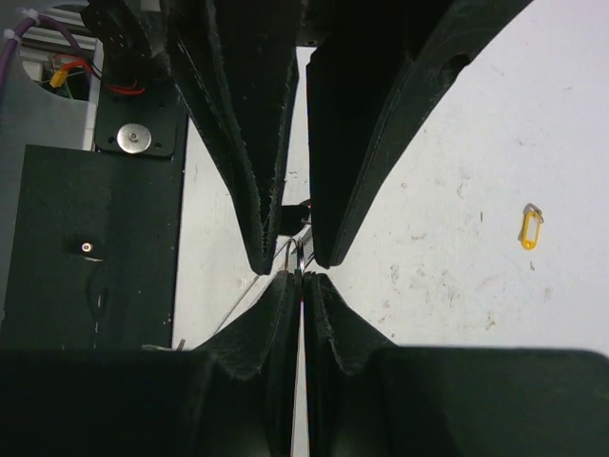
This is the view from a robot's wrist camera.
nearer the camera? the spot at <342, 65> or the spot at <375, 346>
The spot at <375, 346> is nearer the lens.

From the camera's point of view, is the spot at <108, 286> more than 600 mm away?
Nope

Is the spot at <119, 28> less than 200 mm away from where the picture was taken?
Nope

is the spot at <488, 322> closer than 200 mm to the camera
Nope

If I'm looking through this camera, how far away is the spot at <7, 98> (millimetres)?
Looks like 362 mm.

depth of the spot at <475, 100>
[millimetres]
About 520 mm from the camera.

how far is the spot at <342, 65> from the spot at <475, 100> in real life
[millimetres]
Roughly 473 mm in a straight line.

